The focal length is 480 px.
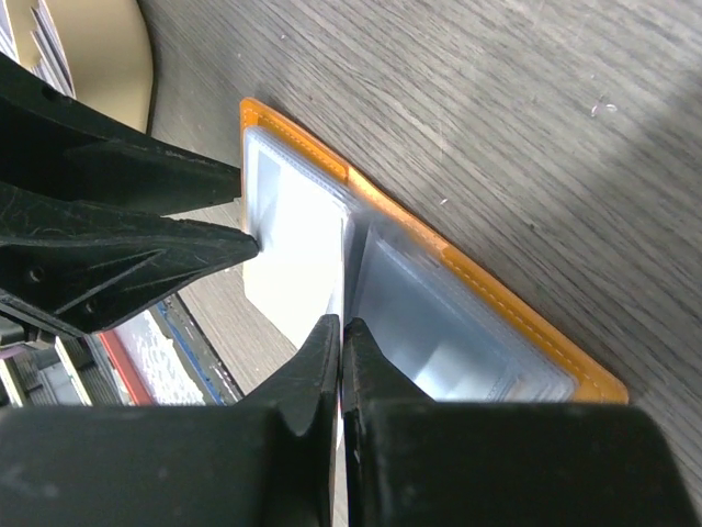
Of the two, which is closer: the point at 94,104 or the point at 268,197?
the point at 268,197

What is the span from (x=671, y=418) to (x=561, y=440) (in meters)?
0.092

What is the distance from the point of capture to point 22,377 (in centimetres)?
365.1

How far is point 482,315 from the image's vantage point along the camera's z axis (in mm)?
124

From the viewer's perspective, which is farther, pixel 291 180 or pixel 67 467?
pixel 291 180

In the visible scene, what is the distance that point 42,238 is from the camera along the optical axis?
0.468 ft

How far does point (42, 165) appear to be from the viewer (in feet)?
0.580

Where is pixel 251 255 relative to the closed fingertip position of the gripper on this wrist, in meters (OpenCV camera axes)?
(-0.038, -0.023, 0.051)

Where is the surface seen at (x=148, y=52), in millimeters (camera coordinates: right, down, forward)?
(-101, -106, 237)

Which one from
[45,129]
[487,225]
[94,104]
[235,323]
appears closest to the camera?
[487,225]

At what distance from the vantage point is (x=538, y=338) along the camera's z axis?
0.384 feet

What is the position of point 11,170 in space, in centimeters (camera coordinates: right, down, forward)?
(-12.3, -3.4, 17.1)

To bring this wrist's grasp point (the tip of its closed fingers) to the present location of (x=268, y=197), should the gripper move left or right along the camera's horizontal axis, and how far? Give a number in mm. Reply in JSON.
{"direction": "left", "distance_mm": 28}

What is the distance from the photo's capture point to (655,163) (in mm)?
86

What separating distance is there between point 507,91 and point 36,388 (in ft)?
14.525

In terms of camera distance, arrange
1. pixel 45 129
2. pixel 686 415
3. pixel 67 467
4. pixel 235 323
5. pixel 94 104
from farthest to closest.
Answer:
pixel 235 323 > pixel 94 104 > pixel 45 129 > pixel 686 415 > pixel 67 467

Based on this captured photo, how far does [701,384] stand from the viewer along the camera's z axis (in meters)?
0.095

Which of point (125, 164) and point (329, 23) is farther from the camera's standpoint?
point (125, 164)

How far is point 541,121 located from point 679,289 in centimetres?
4.3

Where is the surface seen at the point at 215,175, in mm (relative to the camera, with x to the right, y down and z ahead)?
(-57, -37, 199)

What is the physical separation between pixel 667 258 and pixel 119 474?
98 mm

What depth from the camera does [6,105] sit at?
0.156m

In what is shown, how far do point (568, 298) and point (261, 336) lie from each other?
20.2 cm

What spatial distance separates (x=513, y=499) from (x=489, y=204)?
0.097 m

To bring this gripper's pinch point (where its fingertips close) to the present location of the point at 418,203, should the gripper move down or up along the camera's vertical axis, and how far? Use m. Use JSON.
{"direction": "up", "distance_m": 0.037}

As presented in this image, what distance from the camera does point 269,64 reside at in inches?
6.66

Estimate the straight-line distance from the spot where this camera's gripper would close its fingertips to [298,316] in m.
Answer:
0.056
